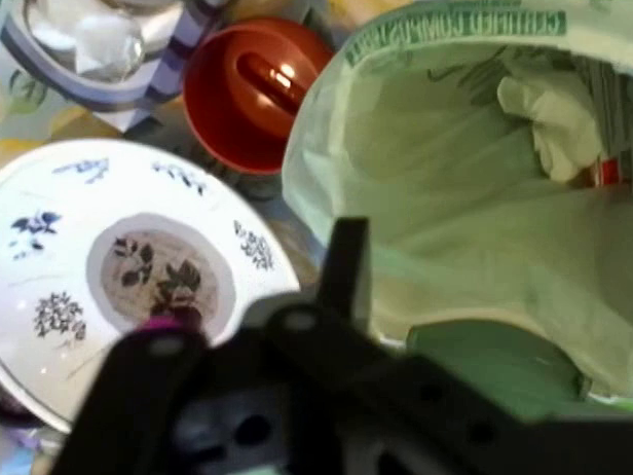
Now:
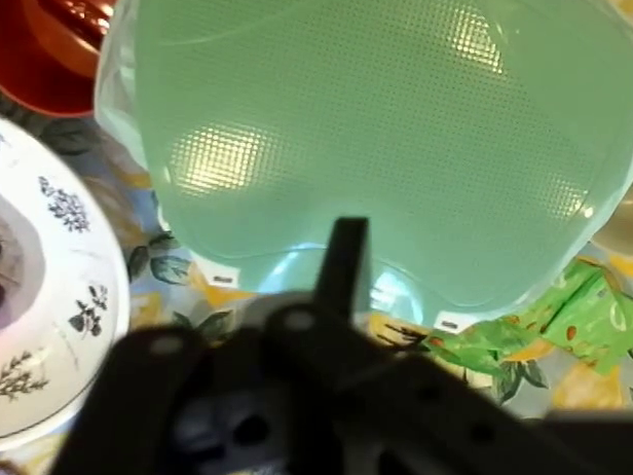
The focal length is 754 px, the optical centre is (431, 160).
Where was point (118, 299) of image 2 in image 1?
hidden
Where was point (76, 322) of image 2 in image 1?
hidden
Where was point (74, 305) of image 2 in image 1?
hidden
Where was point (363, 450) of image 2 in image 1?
on the gripper
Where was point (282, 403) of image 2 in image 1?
on the gripper
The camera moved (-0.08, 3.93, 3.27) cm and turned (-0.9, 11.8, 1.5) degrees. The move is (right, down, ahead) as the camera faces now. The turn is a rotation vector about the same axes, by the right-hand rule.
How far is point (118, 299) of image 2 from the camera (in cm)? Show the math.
Match in image 1: hidden, so can't triangulate
Estimated depth ≈ 64.3 cm
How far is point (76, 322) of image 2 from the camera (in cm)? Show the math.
Match in image 1: hidden, so can't triangulate
Estimated depth ≈ 67.3 cm
